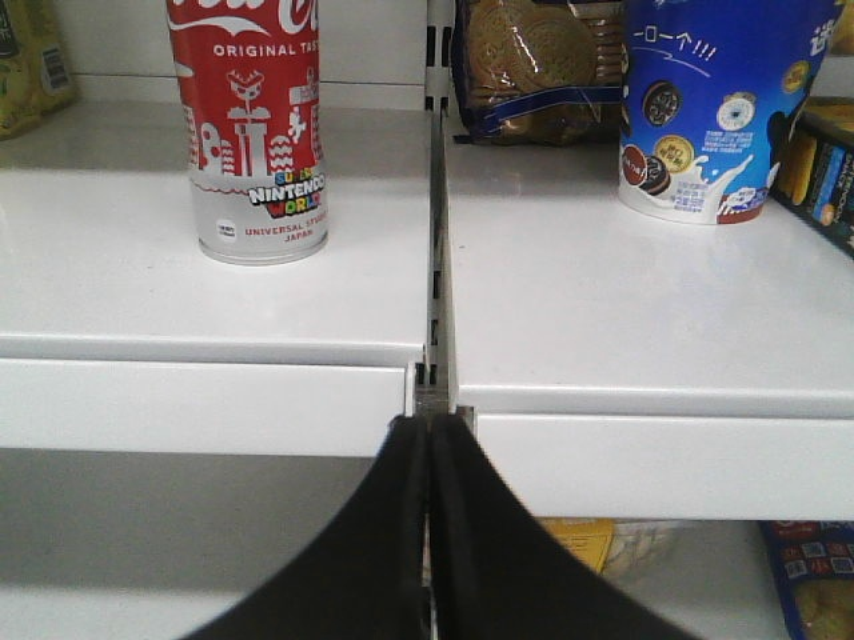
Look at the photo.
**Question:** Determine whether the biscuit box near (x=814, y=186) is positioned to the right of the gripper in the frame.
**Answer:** Yes

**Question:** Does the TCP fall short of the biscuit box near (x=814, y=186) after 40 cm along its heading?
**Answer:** No

